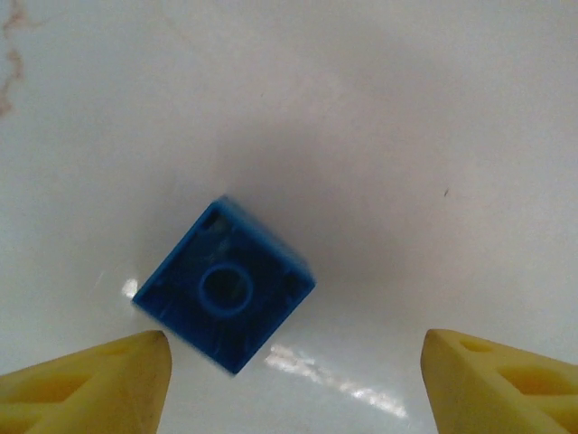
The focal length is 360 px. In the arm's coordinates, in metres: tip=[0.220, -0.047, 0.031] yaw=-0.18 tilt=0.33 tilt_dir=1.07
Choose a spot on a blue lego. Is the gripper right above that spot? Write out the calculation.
Blue lego: pixel (224, 287)
Spot straight below the gripper: (288, 320)
Gap right in the picture ≈ -0.018 m
Gap up in the picture ≈ 0.019 m
Picture right, in the arm's axes = (cos(yaw), sin(yaw)) = (cos(-0.18), sin(-0.18)) = (0.984, -0.179)
Picture up, in the arm's axes = (-sin(yaw), cos(yaw)) = (0.179, 0.984)
Move = gap right × picture right + gap up × picture up = -0.018 × (0.984, -0.179) + 0.019 × (0.179, 0.984) = (-0.014, 0.022) m
New position = tip + move = (0.220, -0.047) + (-0.014, 0.022) = (0.206, -0.025) m
Length of the move = √((-0.014)² + 0.022²) = 0.026 m
Lined up (within 0.02 m)? 0.026 ≥ 0.02, so no
